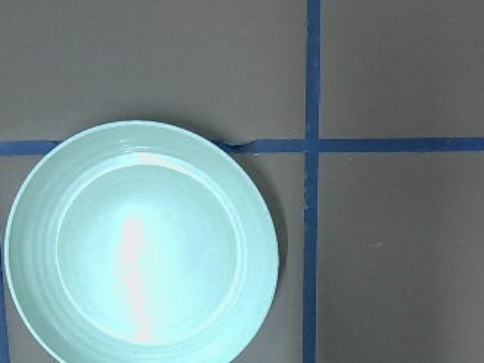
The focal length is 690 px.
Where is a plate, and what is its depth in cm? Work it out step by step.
Location: (142, 243)
Edge pixels: (5, 256), (277, 256)
Size in the image = 277 − 5 = 272 px
Real size ≈ 19.7 cm
Depth = focal length × real size ÷ size in the image = 690 × 19.7 ÷ 272 = 50.0 cm
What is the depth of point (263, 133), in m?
0.50
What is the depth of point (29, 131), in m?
0.50
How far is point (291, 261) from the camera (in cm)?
51.6
